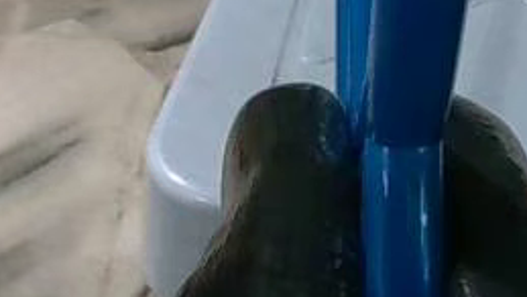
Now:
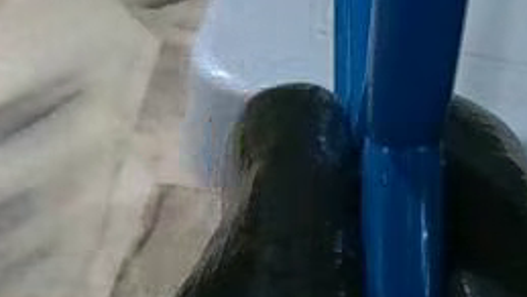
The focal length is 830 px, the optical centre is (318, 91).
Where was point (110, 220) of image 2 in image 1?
[111, 272]
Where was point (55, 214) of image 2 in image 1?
[54, 267]
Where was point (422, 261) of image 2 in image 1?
on the gripper
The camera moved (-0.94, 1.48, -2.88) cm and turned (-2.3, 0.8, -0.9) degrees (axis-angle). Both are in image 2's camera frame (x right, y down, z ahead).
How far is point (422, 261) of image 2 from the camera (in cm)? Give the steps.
Same point in image 1: it moves with the camera, so can't triangulate
Depth ≈ 6.4 cm
